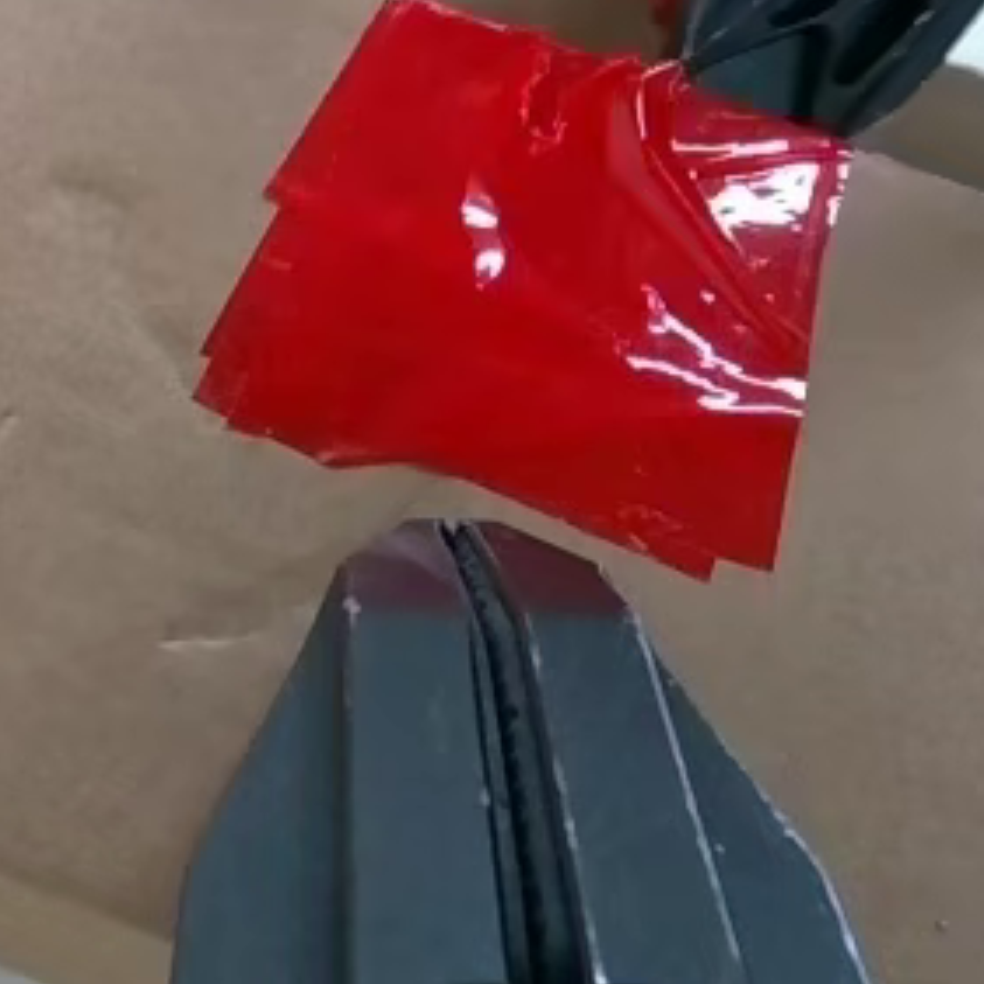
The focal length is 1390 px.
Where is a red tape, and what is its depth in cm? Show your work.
Position in the image: (527, 281)
Edge pixels: (272, 196), (805, 357)
Size in the image = √((805 - 272)² + (357 - 196)²) = 557 px
True size ≈ 4.8 cm
Depth = focal length × true size / size in the image = 1390 × 4.8 / 557 = 12.0 cm
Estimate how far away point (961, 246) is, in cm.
12.8
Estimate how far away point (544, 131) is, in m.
0.126
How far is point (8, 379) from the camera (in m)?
0.112
